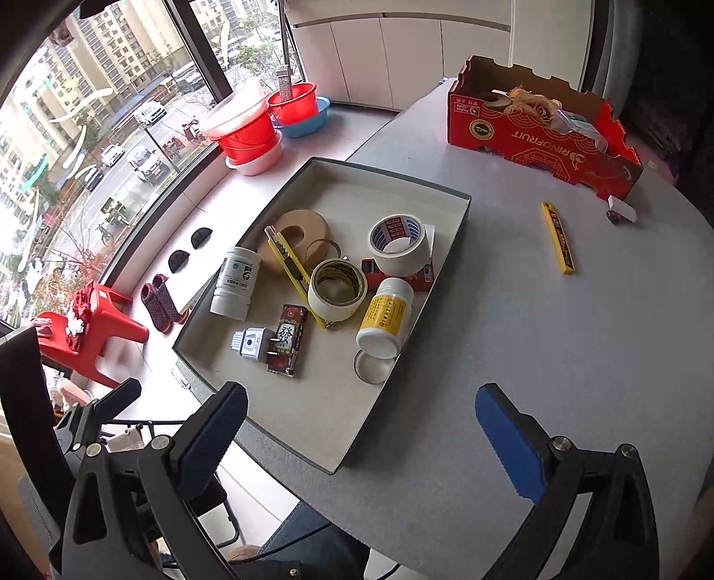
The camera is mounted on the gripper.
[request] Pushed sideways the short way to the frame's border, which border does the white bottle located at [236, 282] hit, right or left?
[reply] Left.
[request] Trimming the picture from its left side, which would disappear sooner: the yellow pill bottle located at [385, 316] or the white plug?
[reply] The white plug.
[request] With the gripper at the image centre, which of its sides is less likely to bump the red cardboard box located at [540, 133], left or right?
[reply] Left.
